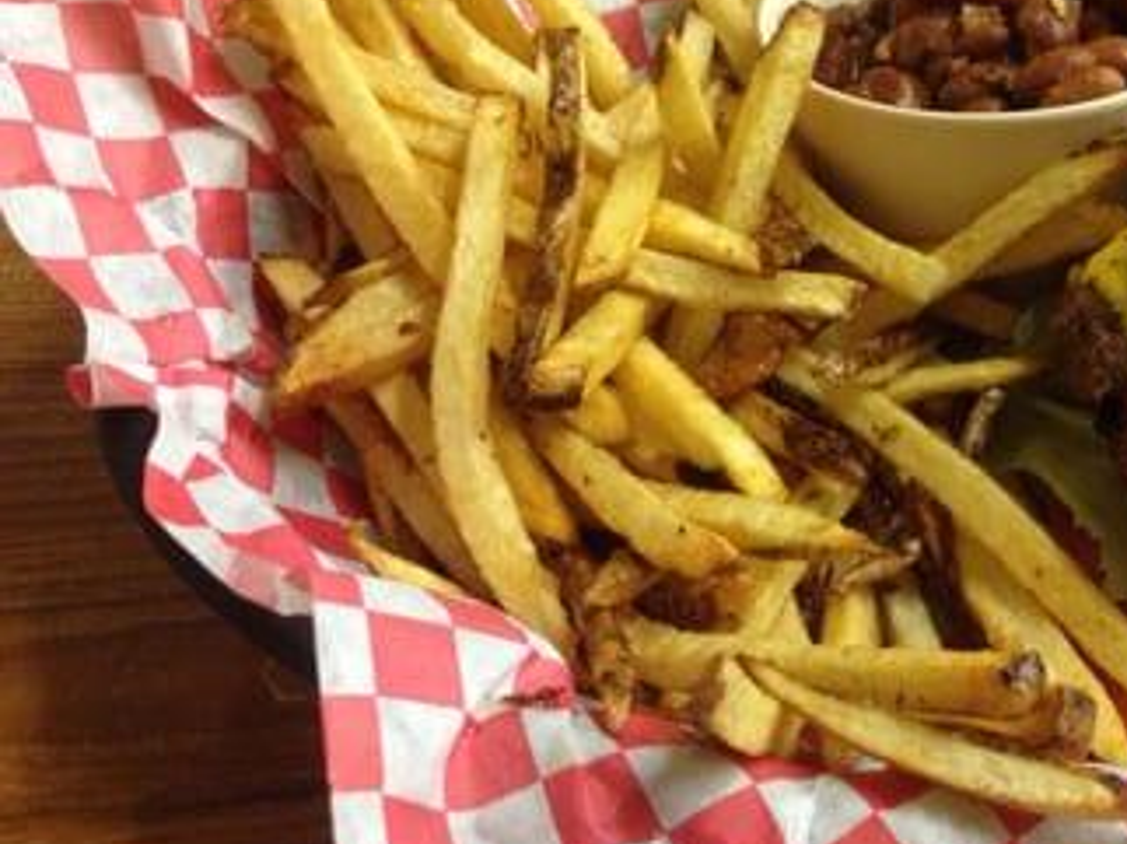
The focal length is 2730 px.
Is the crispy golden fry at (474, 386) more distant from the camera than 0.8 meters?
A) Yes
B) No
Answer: B) No
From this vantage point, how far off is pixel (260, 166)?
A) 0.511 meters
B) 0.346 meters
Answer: A) 0.511 meters
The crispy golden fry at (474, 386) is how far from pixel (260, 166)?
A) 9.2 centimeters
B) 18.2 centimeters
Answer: A) 9.2 centimeters
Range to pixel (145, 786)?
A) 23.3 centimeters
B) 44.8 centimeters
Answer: B) 44.8 centimeters
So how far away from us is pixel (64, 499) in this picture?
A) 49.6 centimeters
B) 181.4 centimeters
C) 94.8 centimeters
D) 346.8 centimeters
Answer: A) 49.6 centimeters
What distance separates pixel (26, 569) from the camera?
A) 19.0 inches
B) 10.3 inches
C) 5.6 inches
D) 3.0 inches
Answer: A) 19.0 inches
